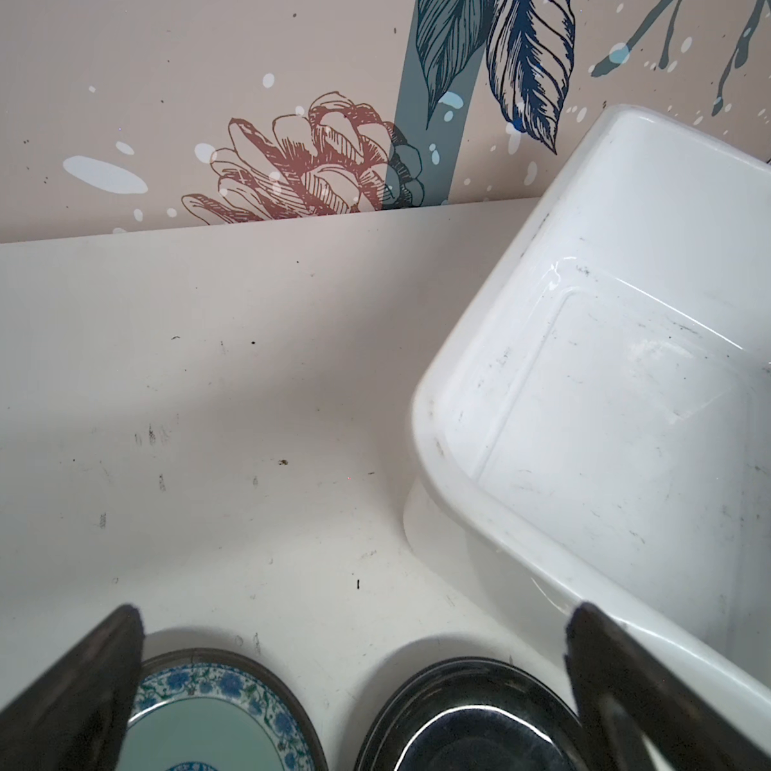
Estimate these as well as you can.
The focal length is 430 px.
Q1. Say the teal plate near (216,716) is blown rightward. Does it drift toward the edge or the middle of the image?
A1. the middle

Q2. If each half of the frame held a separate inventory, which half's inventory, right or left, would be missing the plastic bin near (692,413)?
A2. left

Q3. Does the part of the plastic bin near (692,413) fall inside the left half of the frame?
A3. no

